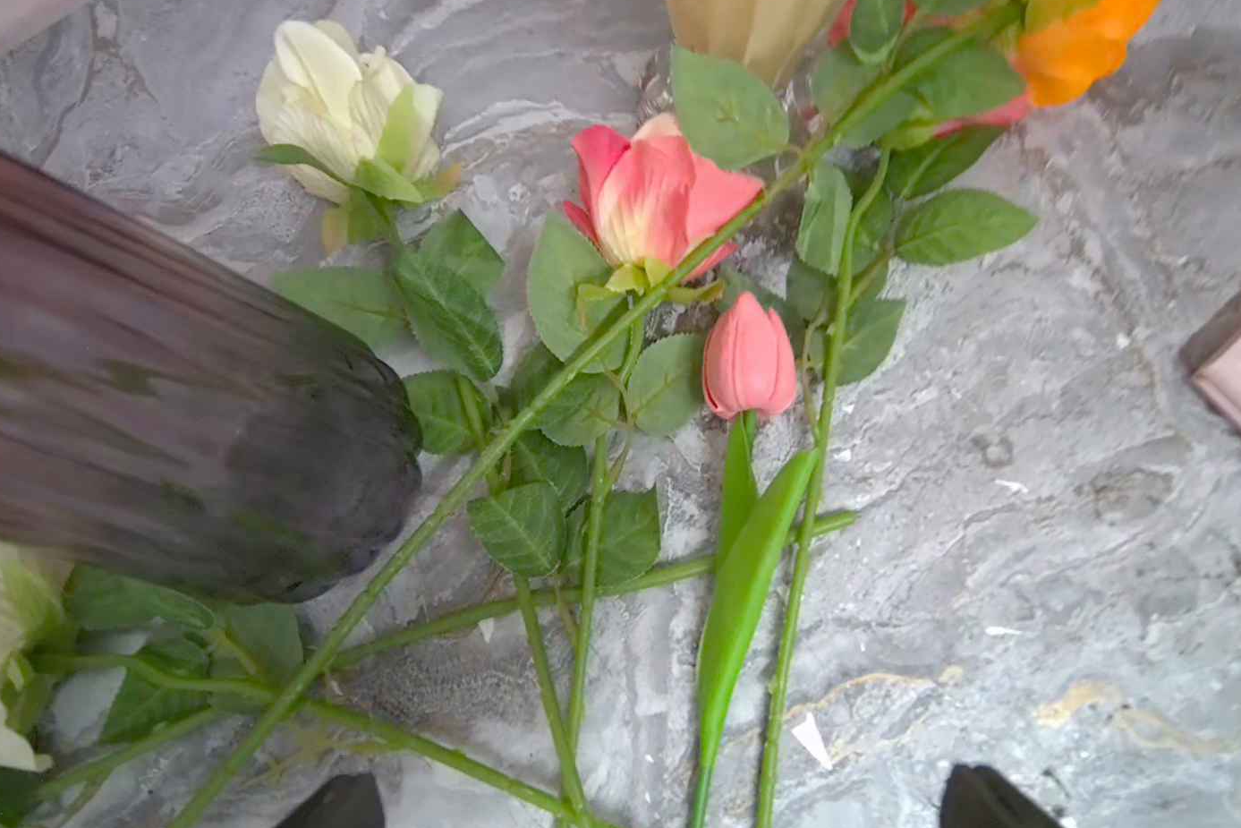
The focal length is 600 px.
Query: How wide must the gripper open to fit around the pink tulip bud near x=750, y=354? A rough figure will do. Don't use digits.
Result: Thirty-three millimetres.
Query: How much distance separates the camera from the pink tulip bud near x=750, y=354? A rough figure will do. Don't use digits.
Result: Two hundred twenty-one millimetres.
